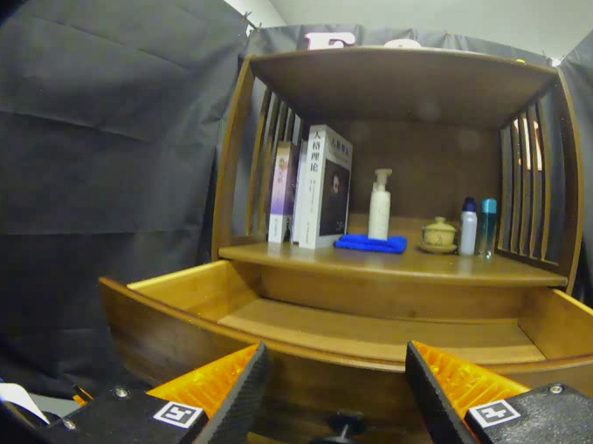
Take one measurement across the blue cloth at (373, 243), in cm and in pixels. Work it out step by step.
Physical size ~ 13.9 cm
Opposite edges: (335, 242), (405, 245)
Size in the image = sqrt((405 - 335)**2 + (245 - 242)**2) = 70 px
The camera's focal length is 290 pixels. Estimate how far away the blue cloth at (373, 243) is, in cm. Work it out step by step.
Depth = focal length * physical size / size in the image = 290 * 13.9 / 70 = 57.6 cm
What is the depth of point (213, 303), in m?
0.38
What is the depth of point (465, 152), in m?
0.67
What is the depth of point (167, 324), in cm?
19.8
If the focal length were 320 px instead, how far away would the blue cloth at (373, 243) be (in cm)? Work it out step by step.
Depth = focal length * physical size / size in the image = 320 * 13.9 / 70 = 63.5 cm
